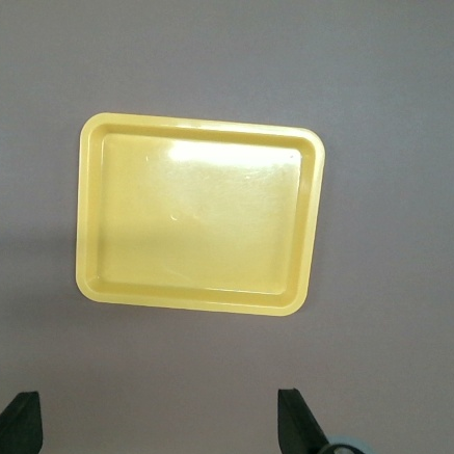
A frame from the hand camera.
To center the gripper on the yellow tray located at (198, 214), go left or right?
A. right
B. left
A. right

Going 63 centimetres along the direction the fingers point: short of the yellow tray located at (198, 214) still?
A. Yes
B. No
B. No

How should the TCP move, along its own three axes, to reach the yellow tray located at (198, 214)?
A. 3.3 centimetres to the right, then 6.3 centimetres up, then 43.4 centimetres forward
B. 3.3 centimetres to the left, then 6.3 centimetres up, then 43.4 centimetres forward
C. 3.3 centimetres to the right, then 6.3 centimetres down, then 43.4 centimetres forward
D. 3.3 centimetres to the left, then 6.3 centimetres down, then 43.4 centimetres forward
A. 3.3 centimetres to the right, then 6.3 centimetres up, then 43.4 centimetres forward

